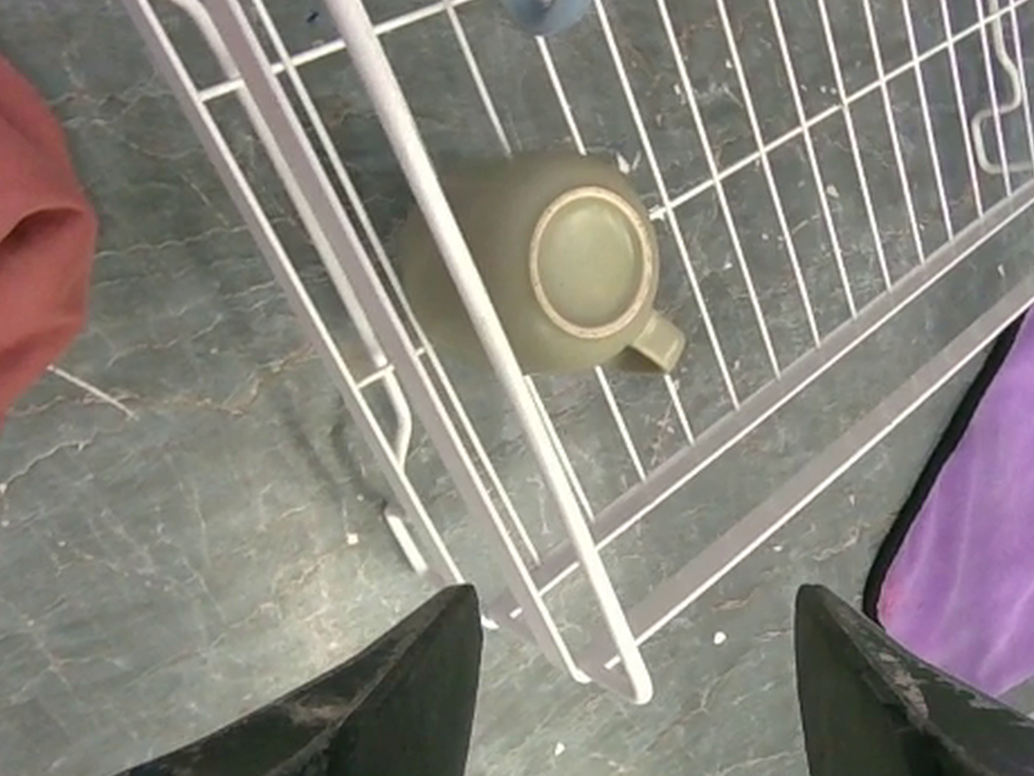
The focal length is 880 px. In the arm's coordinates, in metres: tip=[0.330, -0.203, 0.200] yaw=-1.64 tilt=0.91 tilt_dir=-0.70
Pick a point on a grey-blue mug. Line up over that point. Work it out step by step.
Grey-blue mug: at (540, 16)
Where the gripper would land: (301, 459)
Error right in the image ≈ 0.048 m
Error up in the image ≈ 0.127 m
Image right, in the arm's axes = (cos(yaw), sin(yaw)) = (cos(-1.64), sin(-1.64)) = (-0.069, -0.998)
Image up, in the arm's axes = (-sin(yaw), cos(yaw)) = (0.998, -0.069)
Move = error right · image right + error up · image up = 0.048 · (-0.069, -0.998) + 0.127 · (0.998, -0.069) = (0.123, -0.057) m
Goal = tip + move = (0.330, -0.203) + (0.123, -0.057) = (0.453, -0.260) m
Distance to move = √(0.123² + (-0.057)²) = 0.136 m
Lined up before moving (within 0.02 m)? 0.136 ≥ 0.02, so no
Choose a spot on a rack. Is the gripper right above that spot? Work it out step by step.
Rack: at (617, 459)
Where the gripper would land: (301, 459)
Error right in the image ≈ 0.131 m
Error up in the image ≈ -0.014 m
Image right, in the arm's axes = (cos(yaw), sin(yaw)) = (cos(-1.64), sin(-1.64)) = (-0.069, -0.998)
Image up, in the arm's axes = (-sin(yaw), cos(yaw)) = (0.998, -0.069)
Move = error right · image right + error up · image up = 0.131 · (-0.069, -0.998) + (-0.014) · (0.998, -0.069) = (-0.023, -0.130) m
Goal = tip + move = (0.330, -0.203) + (-0.023, -0.130) = (0.307, -0.333) m
Distance to move = √((-0.023)² + (-0.130)²) = 0.132 m
Lined up (within 0.02 m)? 0.132 ≥ 0.02, so no
